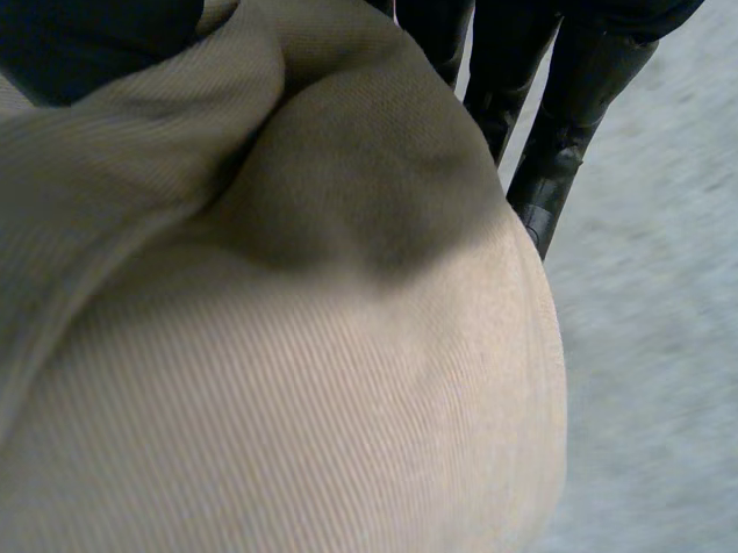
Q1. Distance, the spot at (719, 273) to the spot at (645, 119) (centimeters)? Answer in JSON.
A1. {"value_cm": 17.4}

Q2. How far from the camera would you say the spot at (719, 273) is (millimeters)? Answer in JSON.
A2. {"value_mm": 449}

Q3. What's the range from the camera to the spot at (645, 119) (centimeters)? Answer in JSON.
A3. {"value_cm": 48.0}

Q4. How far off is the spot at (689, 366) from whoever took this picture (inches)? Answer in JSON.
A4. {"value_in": 17.9}

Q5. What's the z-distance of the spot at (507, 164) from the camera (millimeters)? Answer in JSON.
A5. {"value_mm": 531}

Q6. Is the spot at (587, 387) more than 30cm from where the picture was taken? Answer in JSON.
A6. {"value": true}

